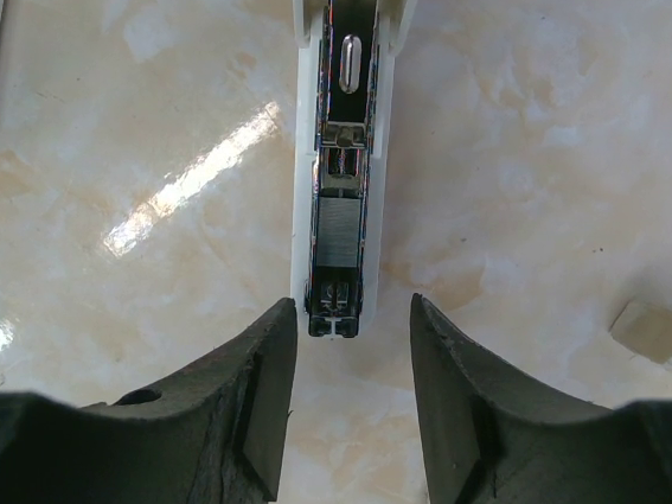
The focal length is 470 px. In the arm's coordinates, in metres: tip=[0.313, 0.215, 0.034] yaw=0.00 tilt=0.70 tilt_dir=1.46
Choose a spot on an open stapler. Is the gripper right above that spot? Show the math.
Open stapler: pixel (339, 134)
Spot straight below the gripper: (354, 307)
Offset right in the picture ≈ -0.006 m
Offset up in the picture ≈ 0.053 m
Picture right, in the arm's axes = (cos(yaw), sin(yaw)) = (cos(0.00), sin(0.00)) = (1.000, 0.000)
Picture up, in the arm's axes = (-sin(yaw), cos(yaw)) = (0.000, 1.000)
Move = offset right · picture right + offset up · picture up = -0.006 · (1.000, 0.000) + 0.053 · (0.000, 1.000) = (-0.006, 0.053) m
Goal = tip + move = (0.313, 0.215) + (-0.006, 0.053) = (0.307, 0.268) m
Length of the move = √((-0.006)² + 0.053²) = 0.053 m
Lined up (within 0.02 m)? 0.053 ≥ 0.02, so no
